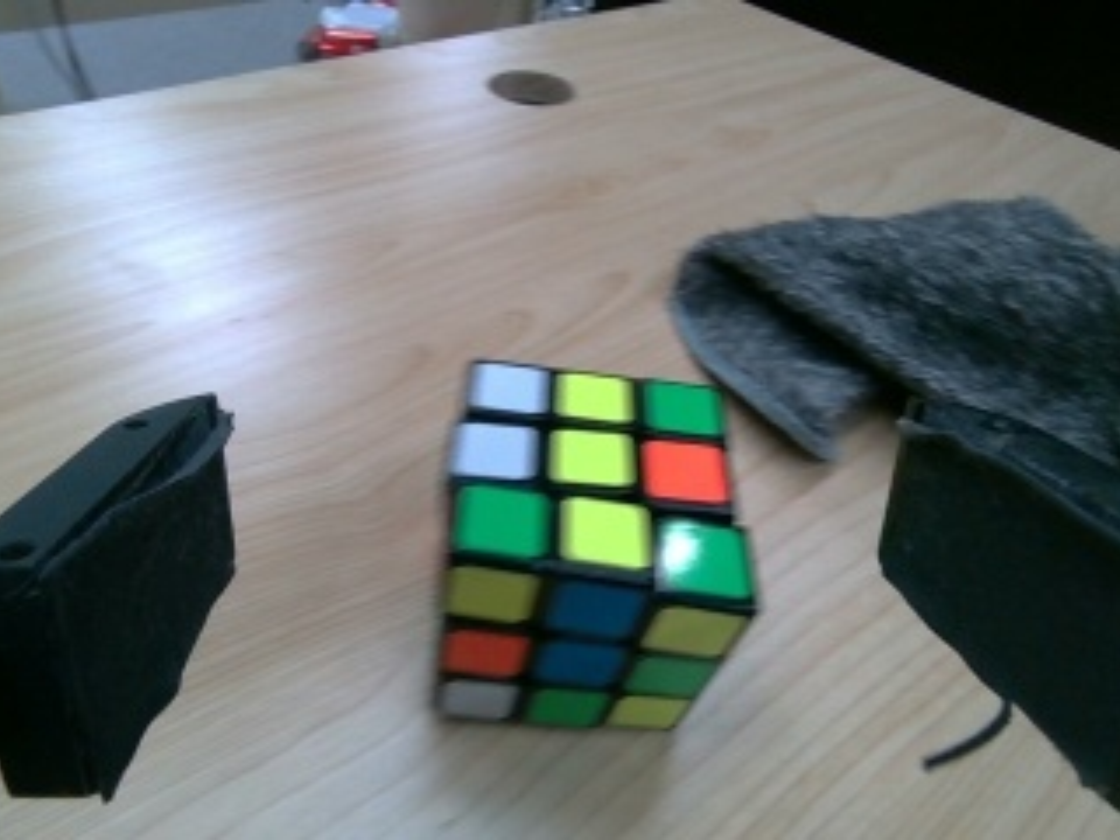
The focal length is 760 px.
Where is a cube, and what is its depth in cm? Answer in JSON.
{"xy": [593, 568], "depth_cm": 12.9}
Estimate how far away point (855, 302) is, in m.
0.24
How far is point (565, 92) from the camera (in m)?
0.42
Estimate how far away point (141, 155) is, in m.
0.34
